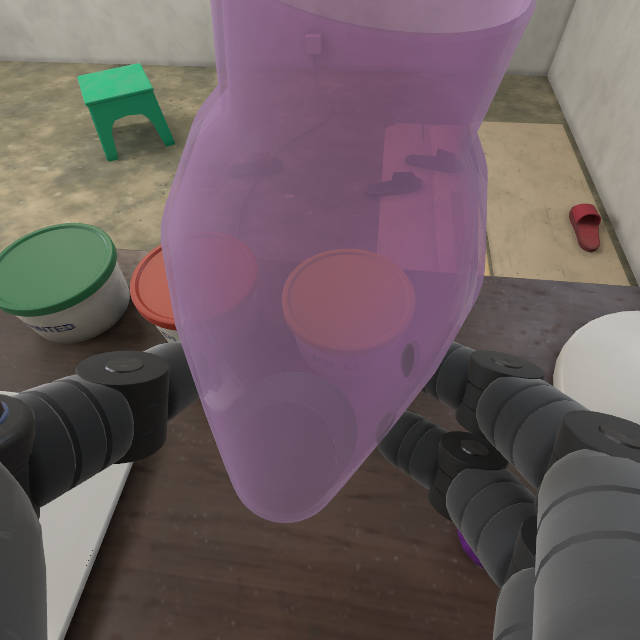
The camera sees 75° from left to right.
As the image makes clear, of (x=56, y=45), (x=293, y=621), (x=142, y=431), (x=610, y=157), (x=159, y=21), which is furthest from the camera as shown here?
(x=56, y=45)

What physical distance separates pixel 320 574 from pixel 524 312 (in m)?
0.307

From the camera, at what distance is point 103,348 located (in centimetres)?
41.0

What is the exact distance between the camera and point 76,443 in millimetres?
95

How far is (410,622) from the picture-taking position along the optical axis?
0.897ft

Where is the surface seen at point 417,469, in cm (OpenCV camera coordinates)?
(3.2, 5.0, 13.9)

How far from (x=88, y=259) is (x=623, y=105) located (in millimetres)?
2032

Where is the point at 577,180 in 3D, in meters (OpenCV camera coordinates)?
(1.117, -0.605, 1.813)

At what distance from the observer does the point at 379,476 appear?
33.0cm

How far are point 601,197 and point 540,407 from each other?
204.8 cm

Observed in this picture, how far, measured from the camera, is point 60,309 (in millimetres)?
365

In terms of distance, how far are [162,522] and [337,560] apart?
0.437 feet

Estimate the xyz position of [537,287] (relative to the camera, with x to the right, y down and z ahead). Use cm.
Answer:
(23.0, -3.4, 44.2)

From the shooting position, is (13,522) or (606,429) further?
(606,429)

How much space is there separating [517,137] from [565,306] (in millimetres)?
1958

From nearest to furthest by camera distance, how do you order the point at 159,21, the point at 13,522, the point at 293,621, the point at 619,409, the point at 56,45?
1. the point at 13,522
2. the point at 293,621
3. the point at 619,409
4. the point at 159,21
5. the point at 56,45

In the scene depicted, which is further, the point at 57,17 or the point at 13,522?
the point at 57,17

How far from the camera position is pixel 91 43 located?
259.3 centimetres

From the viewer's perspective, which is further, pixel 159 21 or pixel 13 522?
pixel 159 21

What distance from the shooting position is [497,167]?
1.886m

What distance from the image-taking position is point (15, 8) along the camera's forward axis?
249.0 cm

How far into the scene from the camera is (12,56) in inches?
107.04

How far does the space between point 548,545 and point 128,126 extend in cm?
259.7
